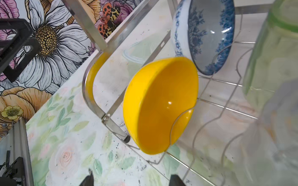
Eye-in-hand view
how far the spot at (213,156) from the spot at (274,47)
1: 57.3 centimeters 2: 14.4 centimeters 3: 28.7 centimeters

2

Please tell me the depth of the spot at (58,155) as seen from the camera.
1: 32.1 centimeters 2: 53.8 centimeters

1

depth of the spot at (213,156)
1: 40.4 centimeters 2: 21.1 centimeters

2

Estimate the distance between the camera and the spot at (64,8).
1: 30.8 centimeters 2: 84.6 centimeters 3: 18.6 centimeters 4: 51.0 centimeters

4

